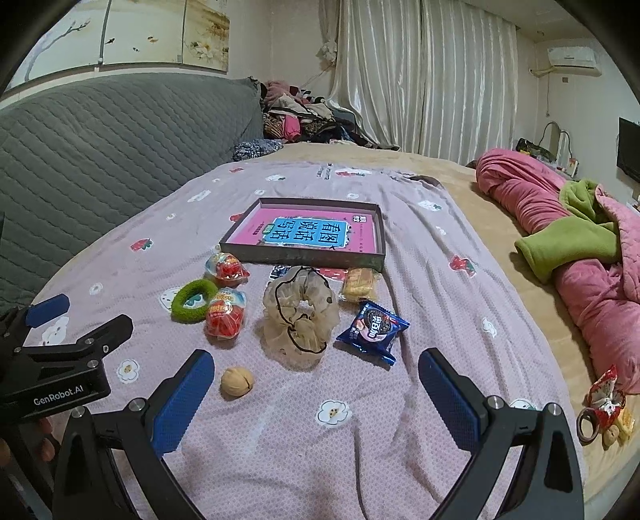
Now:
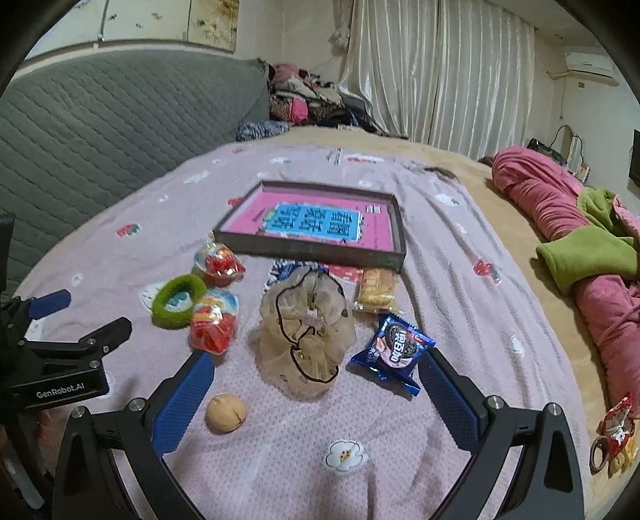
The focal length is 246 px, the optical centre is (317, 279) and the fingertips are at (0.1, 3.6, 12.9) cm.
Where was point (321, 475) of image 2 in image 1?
[314, 429]
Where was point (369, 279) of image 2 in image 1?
[352, 276]
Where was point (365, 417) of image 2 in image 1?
[350, 382]
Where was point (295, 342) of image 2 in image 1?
[291, 323]
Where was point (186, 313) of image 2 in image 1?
[201, 310]
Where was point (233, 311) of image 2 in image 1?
[241, 304]
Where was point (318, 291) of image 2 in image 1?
[308, 285]
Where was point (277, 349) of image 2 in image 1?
[277, 330]
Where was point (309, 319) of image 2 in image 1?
[303, 309]
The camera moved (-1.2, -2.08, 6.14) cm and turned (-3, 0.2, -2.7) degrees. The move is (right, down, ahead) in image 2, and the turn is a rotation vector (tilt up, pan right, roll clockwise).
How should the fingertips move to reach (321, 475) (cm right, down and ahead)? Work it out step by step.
Same point in image 1: (314, 429)
Lens distortion: too large to triangulate
Depth by eye ≈ 14.3 cm
Right of the camera ≈ 0.3 cm
Down from the camera ≈ 14.9 cm
From the fingertips = (right, down, depth) − fingertips = (0.3, 14.9, 14.3) − (0.1, 3.6, 12.9) = (0.2, 11.3, 1.4) cm
Would closing now pinch that exact spot? no
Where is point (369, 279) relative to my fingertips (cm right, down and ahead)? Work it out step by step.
Same point in image 1: (352, 276)
Lens distortion: small
Without the rotation = (352, 276) rotated by (3, -0.2, 2.7) degrees = (352, 265)
Parallax in x = 352 − 369 = -17 px
Pixels from centre = 352 − 317 = 35 px
Depth = (focal length × move right − pixels from centre × move ahead) ÷ parallax = (246 × (-1.2) − 35 × 6.14) ÷ (-17) = (-295.2 − 214.9) ÷ (-17) = -510.1 ÷ (-17) = 30.0 cm
Right of the camera ≈ 6.5 cm
Down from the camera ≈ 0.0 cm
From the fingertips = (right, down, depth) − fingertips = (6.5, 0.0, 30.0) − (0.1, 3.6, 12.9) = (6.4, -3.6, 17.1) cm
Would closing now pinch that exact spot? no
